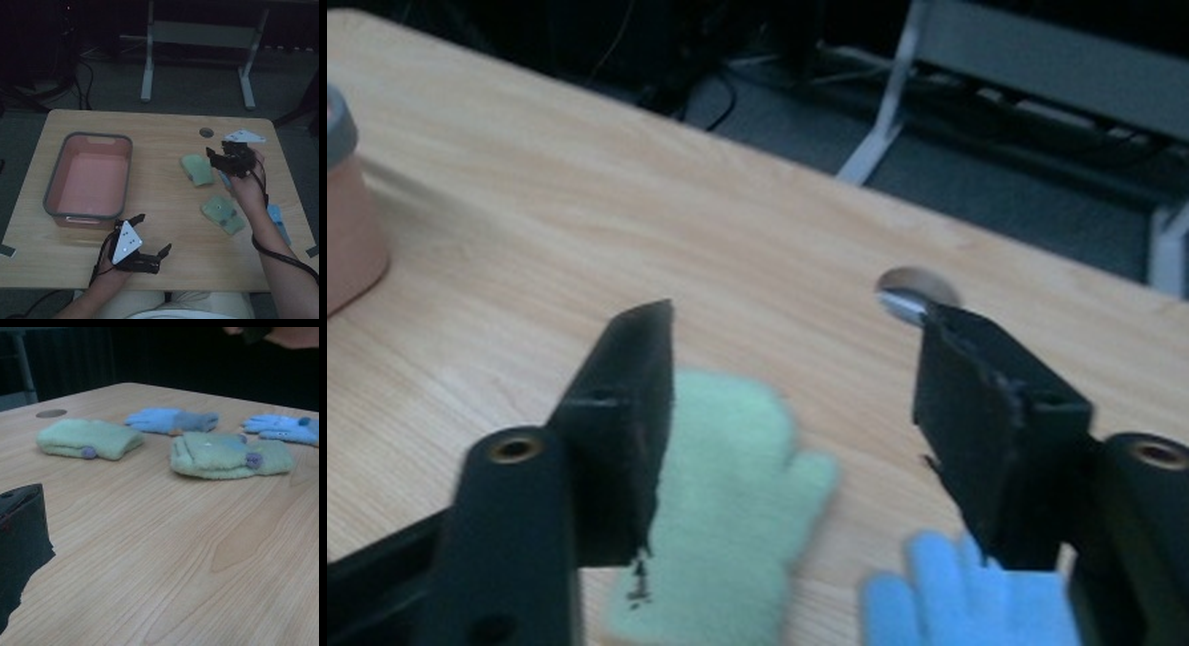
Question: Which is further off, the green mitten at pixel (x=730, y=506) or the surface at (x=422, y=224)? Return JSON.
Answer: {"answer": "surface at (x=422, y=224)"}

Question: Tell me how far into the scene the surface at (x=800, y=146) sits, measured from the camera. Report lengths in centimetres. Return JSON.
Answer: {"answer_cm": 156.7}

Question: At what distance from the camera does the blue glove at pixel (x=961, y=593) appear in centimetres? Return JSON.
Answer: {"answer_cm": 22.0}

